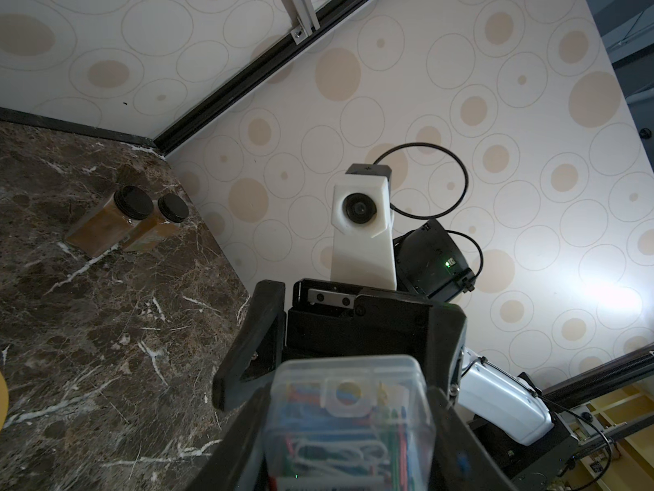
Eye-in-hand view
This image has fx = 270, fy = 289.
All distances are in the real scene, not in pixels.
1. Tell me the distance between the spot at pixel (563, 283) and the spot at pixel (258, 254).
30.0 in
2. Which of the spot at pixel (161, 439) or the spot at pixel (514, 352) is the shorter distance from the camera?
the spot at pixel (161, 439)
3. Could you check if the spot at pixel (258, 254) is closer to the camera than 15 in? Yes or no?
no
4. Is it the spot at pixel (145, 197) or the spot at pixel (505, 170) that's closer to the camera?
the spot at pixel (145, 197)
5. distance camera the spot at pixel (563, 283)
24.5 in
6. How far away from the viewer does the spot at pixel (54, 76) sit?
17.0 in
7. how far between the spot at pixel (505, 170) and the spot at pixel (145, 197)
27.4 in
